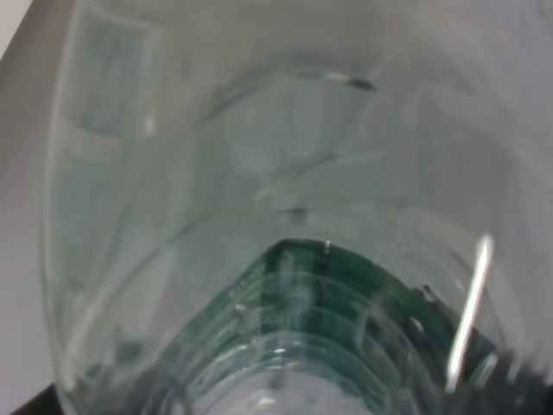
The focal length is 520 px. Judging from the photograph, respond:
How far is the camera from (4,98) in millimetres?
302

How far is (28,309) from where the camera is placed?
0.33 m

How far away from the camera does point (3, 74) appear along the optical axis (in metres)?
0.30

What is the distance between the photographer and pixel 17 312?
32.7 centimetres
